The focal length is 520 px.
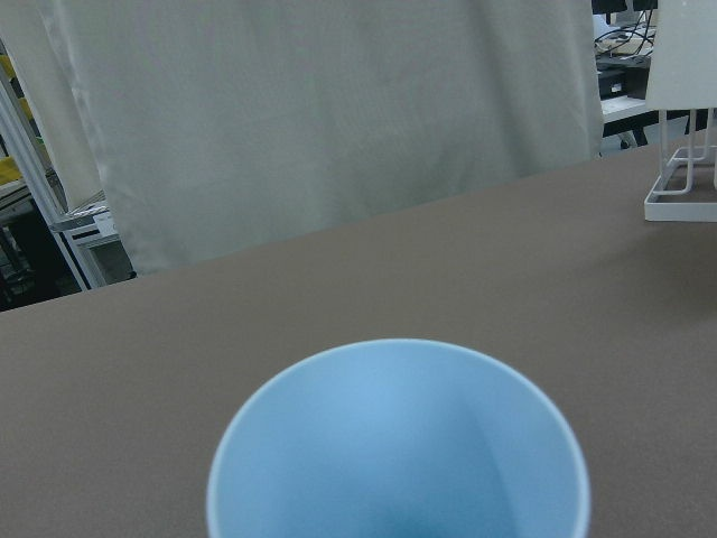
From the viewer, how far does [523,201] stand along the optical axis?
484mm

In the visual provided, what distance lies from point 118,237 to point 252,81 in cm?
46.1

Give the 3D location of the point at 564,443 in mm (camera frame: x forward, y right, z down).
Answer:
(119, 47, 39)

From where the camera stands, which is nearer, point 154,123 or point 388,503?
point 388,503

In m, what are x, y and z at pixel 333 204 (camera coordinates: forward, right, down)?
(1.135, -0.056, -0.147)

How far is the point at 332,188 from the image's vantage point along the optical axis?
112.3cm

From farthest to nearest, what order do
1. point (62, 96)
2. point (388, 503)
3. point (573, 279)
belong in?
1. point (62, 96)
2. point (573, 279)
3. point (388, 503)

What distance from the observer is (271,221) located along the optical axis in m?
1.140

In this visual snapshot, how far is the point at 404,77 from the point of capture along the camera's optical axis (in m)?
1.056

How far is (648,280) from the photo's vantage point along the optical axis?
0.315 metres

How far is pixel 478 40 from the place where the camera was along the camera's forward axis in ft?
3.360

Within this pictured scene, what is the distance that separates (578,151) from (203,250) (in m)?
0.833

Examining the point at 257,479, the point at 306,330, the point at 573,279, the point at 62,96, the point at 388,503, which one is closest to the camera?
the point at 257,479

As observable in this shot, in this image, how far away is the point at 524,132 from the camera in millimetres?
1077

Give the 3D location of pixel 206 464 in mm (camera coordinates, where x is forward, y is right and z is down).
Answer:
(264, -77, 97)

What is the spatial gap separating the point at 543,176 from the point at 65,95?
1.124 metres

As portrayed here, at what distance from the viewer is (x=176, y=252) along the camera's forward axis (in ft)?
3.791

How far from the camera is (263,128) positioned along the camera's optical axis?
1070mm

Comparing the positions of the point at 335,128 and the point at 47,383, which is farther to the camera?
the point at 335,128

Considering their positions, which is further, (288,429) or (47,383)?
(47,383)

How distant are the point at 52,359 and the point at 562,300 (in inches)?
15.51

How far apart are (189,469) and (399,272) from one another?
0.213m

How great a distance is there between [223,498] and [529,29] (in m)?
1.090
